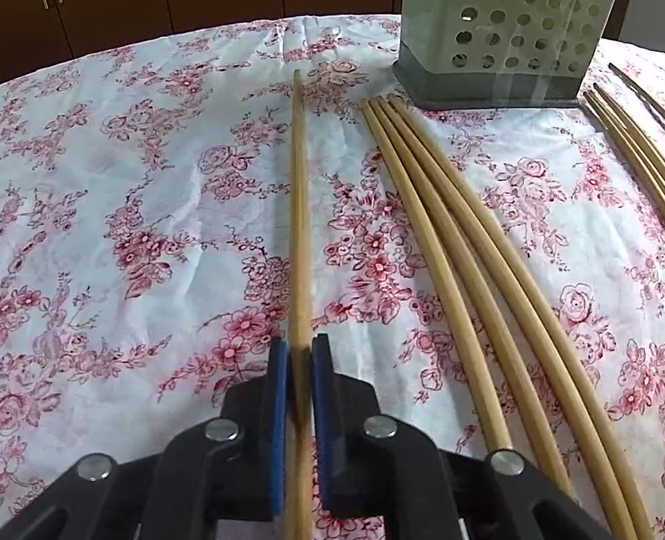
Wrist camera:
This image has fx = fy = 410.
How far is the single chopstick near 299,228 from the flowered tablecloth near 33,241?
around 12.6 centimetres
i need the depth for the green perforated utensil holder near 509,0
around 16.4 centimetres
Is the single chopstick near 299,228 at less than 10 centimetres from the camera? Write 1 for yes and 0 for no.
0
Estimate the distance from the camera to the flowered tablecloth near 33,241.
around 15.5 centimetres
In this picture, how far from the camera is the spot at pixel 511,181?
around 18.4 centimetres
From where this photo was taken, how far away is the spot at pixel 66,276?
around 14.5 centimetres
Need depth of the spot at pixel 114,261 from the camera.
around 15.0 centimetres
